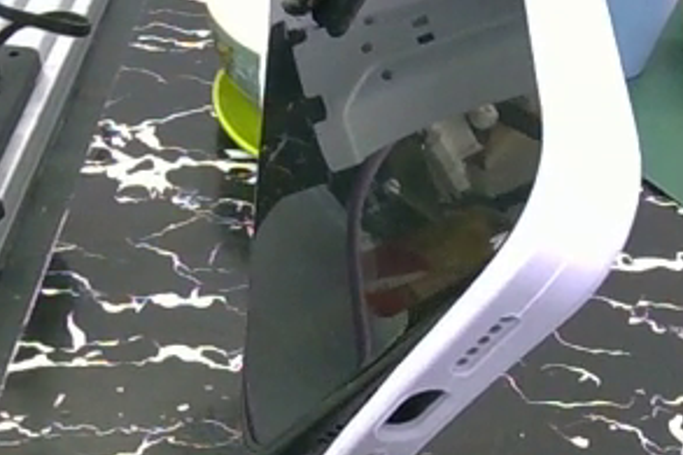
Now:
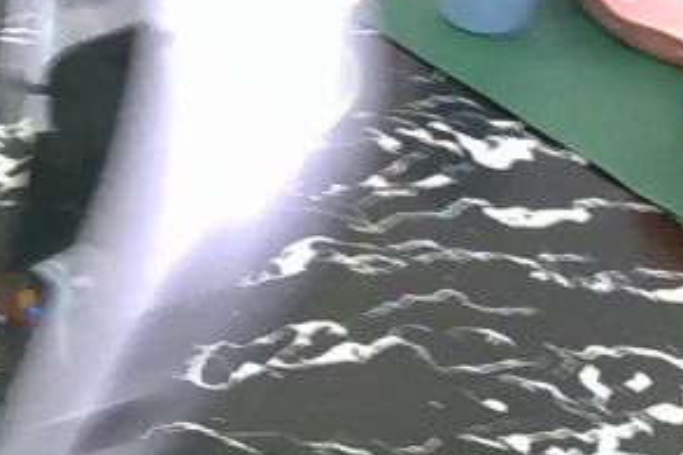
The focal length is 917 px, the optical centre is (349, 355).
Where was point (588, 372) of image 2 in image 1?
[676, 420]
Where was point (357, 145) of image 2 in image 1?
hidden
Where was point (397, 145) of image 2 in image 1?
hidden
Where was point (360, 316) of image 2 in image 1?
hidden
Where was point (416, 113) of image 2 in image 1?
hidden
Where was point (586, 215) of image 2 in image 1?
out of view
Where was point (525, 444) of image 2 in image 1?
out of view
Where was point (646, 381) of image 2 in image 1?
out of view
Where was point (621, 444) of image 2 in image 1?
out of view
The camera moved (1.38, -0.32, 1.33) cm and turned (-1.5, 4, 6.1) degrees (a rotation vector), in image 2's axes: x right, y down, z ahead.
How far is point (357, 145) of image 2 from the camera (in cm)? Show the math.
Same point in image 1: hidden, so can't triangulate
Estimated depth ~ 50.2 cm
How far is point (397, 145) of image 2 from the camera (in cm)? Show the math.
Same point in image 1: hidden, so can't triangulate
Estimated depth ~ 50.4 cm
